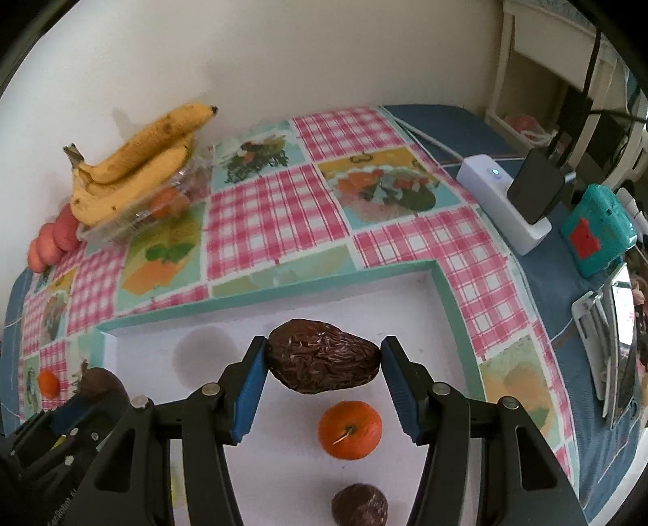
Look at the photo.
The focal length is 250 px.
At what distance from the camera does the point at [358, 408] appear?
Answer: The camera is 0.120 m from the point at [358, 408].
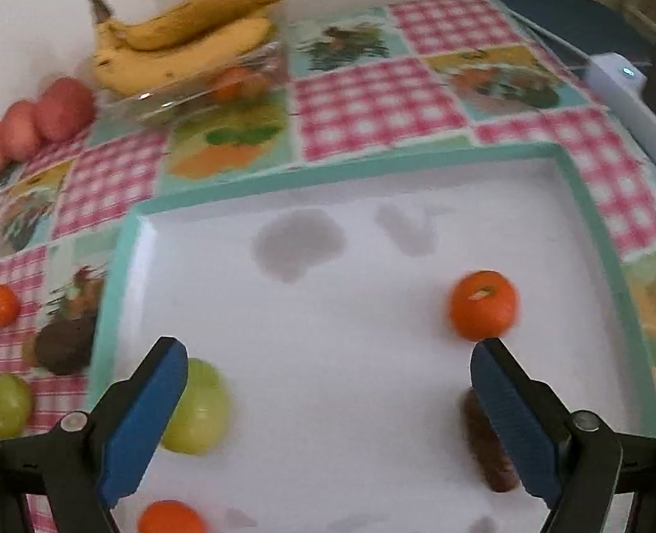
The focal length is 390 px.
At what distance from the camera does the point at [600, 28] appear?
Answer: The camera is 0.312 m from the point at [600, 28].
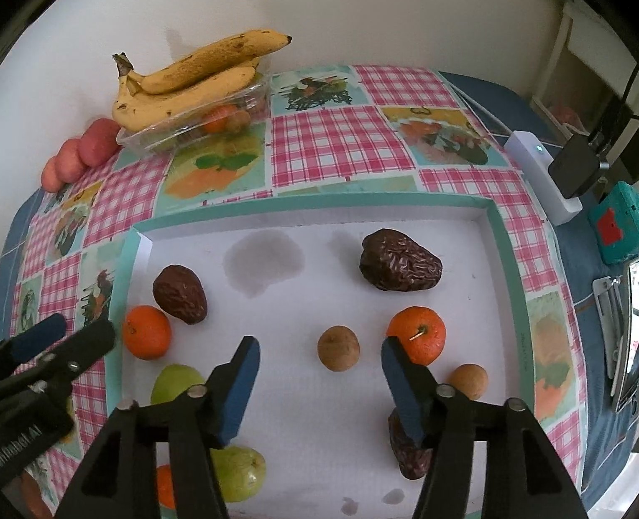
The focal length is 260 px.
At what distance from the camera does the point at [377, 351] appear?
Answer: The camera is 0.150 m from the point at [377, 351].
